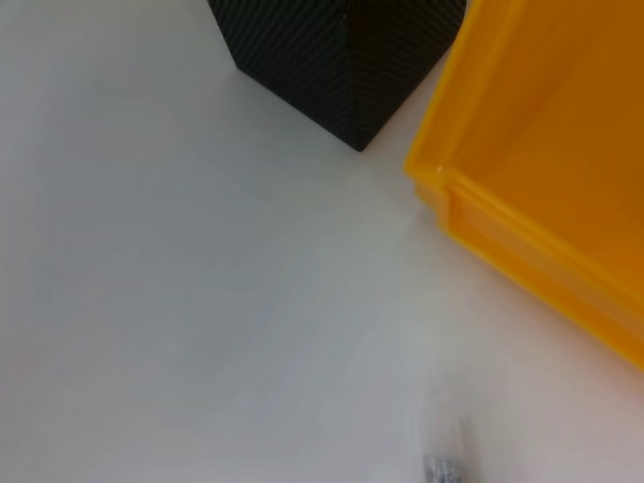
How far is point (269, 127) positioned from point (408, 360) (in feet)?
0.375

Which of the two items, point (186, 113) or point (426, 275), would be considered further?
point (186, 113)

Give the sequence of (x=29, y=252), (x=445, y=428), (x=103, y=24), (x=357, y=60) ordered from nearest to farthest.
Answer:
1. (x=357, y=60)
2. (x=445, y=428)
3. (x=29, y=252)
4. (x=103, y=24)

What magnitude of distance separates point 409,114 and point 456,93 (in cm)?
9.3

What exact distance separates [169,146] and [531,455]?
189 millimetres

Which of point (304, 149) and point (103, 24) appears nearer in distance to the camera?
point (304, 149)

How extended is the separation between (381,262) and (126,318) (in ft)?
0.344

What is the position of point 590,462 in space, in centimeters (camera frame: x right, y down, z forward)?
(9.1, 7.6, 21.4)

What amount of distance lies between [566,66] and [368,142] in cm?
8.4

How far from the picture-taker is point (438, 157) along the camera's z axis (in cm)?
18.2

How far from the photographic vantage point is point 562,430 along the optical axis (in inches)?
8.58

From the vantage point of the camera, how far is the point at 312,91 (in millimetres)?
233

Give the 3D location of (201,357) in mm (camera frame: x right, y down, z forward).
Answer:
(-49, 45, 238)

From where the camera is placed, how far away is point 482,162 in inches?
9.16

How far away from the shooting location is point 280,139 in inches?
10.26

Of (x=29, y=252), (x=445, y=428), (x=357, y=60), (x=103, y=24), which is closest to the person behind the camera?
(x=357, y=60)

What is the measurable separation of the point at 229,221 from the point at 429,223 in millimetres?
82

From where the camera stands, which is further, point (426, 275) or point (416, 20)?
point (426, 275)

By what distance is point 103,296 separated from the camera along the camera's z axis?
0.817ft

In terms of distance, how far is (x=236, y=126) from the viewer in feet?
0.868

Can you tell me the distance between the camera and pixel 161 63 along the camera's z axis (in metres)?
0.277

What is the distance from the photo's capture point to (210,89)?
271 millimetres

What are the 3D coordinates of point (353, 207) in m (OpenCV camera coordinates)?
(0.010, -0.014, 0.249)
